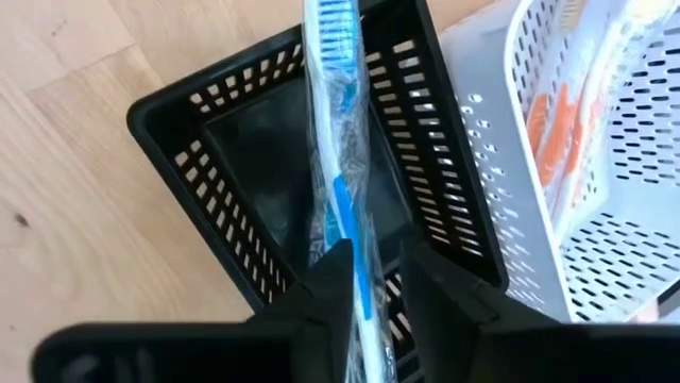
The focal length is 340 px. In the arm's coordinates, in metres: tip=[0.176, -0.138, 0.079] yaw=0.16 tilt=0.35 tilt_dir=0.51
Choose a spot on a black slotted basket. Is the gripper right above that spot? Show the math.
Black slotted basket: at (245, 160)
Where the gripper would land: (311, 192)
Error right in the image ≈ -0.033 m
Error up in the image ≈ 0.019 m
Image right, in the arm's axes = (cos(yaw), sin(yaw)) = (cos(0.16), sin(0.16)) = (0.987, 0.159)
Image up, in the arm's axes = (-sin(yaw), cos(yaw)) = (-0.159, 0.987)
Move = error right × image right + error up × image up = -0.033 × (0.987, 0.159) + 0.019 × (-0.159, 0.987) = (-0.036, 0.014) m
Goal = tip + move = (0.176, -0.138) + (-0.036, 0.014) = (0.140, -0.124) m
Distance to move = √((-0.036)² + 0.014²) = 0.039 m
Lined up (within 0.02 m)? 0.039 ≥ 0.02, so no
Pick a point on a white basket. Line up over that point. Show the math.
White basket: at (595, 164)
Where the gripper would land: (311, 192)
Error right in the image ≈ 0.208 m
Error up in the image ≈ 0.006 m
Image right, in the arm's axes = (cos(yaw), sin(yaw)) = (cos(0.16), sin(0.16)) = (0.987, 0.159)
Image up, in the arm's axes = (-sin(yaw), cos(yaw)) = (-0.159, 0.987)
Move = error right × image right + error up × image up = 0.208 × (0.987, 0.159) + 0.006 × (-0.159, 0.987) = (0.204, 0.039) m
Goal = tip + move = (0.176, -0.138) + (0.204, 0.039) = (0.380, -0.099) m
Distance to move = √(0.204² + 0.039²) = 0.208 m
Lined up before moving (within 0.02 m)? 0.208 ≥ 0.02, so no
